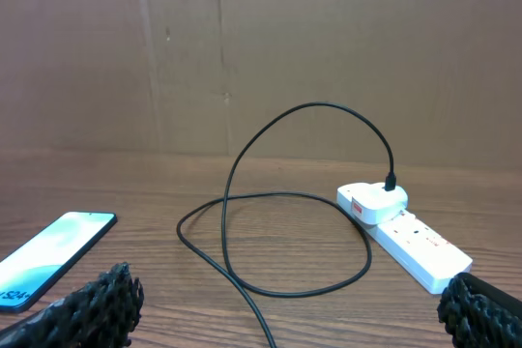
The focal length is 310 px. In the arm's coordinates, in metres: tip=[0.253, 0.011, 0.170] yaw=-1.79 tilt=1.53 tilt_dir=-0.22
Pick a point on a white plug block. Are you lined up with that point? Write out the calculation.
White plug block: pixel (374, 202)
Going straight down, the gripper lands: below the image
Error right in the image ≈ 0.096 m
Error up in the image ≈ 0.262 m
Image right, in the arm's axes = (cos(yaw), sin(yaw)) = (cos(-1.79), sin(-1.79)) = (-0.217, -0.976)
Image up, in the arm's axes = (-sin(yaw), cos(yaw)) = (0.976, -0.217)
Move = error right · image right + error up · image up = 0.096 · (-0.217, -0.976) + 0.262 · (0.976, -0.217) = (0.235, -0.151) m
New position = tip + move = (0.253, 0.011) + (0.235, -0.151) = (0.488, -0.140) m
Length of the move = √(0.235² + (-0.151)²) = 0.279 m
Lined up (within 0.02 m)? 0.279 ≥ 0.02, so no
